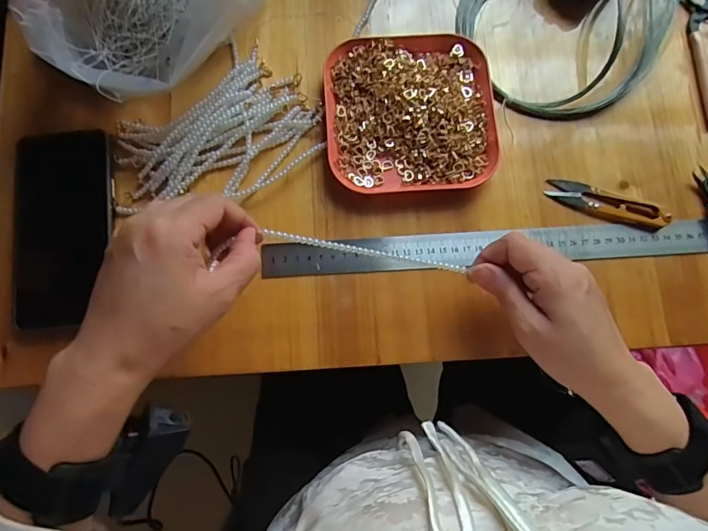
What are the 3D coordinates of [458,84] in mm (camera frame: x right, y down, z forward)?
(91, -157, 405)

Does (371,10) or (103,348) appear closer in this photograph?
(103,348)

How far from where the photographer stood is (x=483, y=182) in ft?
1.29

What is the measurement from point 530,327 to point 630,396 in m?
0.07

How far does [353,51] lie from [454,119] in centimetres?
10.8

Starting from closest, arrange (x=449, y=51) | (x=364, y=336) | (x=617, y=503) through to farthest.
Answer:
(x=617, y=503) < (x=364, y=336) < (x=449, y=51)

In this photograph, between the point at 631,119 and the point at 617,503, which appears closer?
the point at 617,503

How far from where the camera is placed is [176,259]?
25.1cm

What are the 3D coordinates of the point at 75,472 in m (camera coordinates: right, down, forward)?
(-0.148, 0.110, 0.246)

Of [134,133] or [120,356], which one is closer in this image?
[120,356]

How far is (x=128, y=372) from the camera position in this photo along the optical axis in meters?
0.25

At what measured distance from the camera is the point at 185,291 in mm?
253

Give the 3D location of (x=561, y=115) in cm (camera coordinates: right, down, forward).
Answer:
(18.4, -13.3, 41.1)

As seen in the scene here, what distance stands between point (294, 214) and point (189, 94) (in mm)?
147

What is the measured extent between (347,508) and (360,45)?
0.36 m

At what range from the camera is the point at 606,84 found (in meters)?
0.41

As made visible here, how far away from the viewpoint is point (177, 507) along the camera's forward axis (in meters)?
0.49

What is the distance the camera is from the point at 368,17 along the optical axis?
0.43 metres

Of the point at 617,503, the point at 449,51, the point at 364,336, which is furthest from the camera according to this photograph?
the point at 449,51

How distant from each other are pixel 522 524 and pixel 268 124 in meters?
0.34

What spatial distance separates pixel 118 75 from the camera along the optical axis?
13.55 inches

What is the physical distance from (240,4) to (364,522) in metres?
0.36

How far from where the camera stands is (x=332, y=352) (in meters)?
0.37
